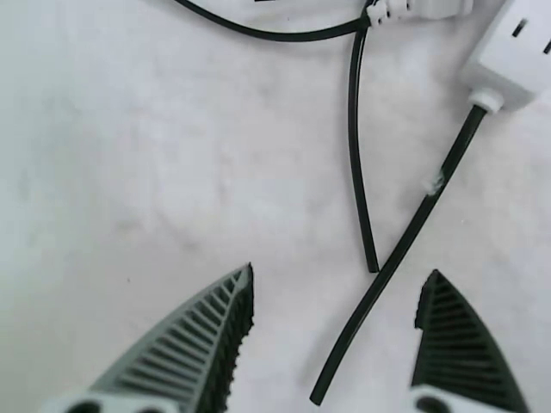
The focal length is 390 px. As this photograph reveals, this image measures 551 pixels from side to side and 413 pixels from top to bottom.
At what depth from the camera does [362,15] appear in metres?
0.142

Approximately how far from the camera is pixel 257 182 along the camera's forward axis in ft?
0.491

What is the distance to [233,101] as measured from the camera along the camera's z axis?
0.493 ft

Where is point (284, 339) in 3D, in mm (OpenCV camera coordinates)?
(7, 53, 150)

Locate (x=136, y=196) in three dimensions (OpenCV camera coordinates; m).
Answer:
(-0.052, -0.002, 0.156)

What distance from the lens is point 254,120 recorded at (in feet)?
0.490

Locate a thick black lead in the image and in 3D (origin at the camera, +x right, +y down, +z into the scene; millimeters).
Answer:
[386,275], at (43, 27, 142)

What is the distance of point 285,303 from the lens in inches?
5.88

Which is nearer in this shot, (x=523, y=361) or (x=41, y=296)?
(x=523, y=361)

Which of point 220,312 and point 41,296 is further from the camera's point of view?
point 41,296

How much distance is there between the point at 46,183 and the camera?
162mm

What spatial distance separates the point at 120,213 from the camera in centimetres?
15.7

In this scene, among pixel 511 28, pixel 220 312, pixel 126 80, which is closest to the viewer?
pixel 220 312

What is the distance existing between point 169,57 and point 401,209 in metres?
0.106

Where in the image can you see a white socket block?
(516, 46)

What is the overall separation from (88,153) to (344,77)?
0.105 metres

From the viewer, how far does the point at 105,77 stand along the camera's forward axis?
0.514ft

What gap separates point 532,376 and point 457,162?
8.2cm

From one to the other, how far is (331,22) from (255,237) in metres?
0.085
